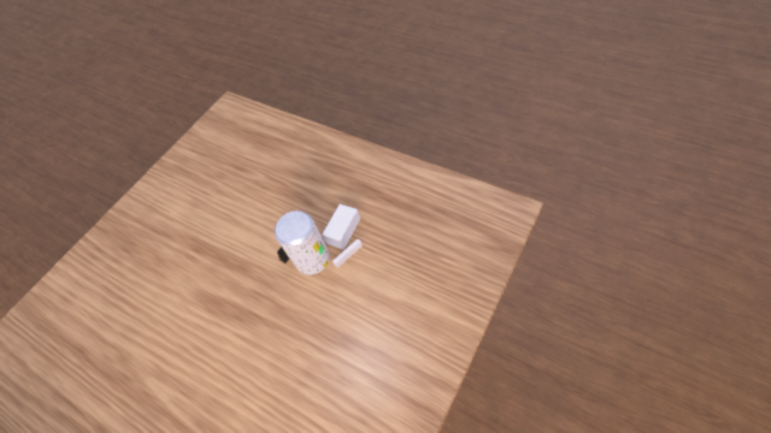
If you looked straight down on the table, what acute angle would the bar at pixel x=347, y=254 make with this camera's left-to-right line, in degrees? 44
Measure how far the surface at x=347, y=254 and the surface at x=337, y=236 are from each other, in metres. 0.04
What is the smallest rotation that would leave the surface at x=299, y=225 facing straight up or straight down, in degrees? 0
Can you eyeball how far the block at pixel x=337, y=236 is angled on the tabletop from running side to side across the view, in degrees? 66
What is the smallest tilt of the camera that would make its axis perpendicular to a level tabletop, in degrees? 33
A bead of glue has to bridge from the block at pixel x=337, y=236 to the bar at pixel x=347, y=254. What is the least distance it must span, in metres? 0.01
